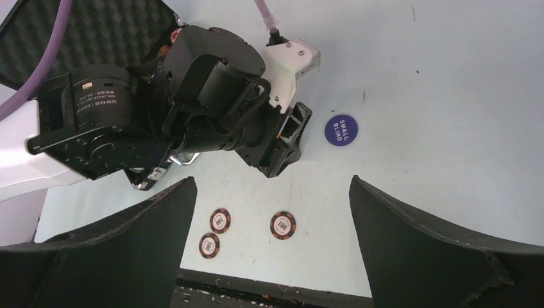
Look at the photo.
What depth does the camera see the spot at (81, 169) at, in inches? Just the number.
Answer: 8.1
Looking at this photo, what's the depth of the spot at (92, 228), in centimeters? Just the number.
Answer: 8.1
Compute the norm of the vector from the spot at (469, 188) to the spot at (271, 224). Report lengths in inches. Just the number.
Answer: 10.1
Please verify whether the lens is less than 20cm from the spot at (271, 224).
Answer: no
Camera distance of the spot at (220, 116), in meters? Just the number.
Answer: 0.239
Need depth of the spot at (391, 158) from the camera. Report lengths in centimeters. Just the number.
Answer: 36.3
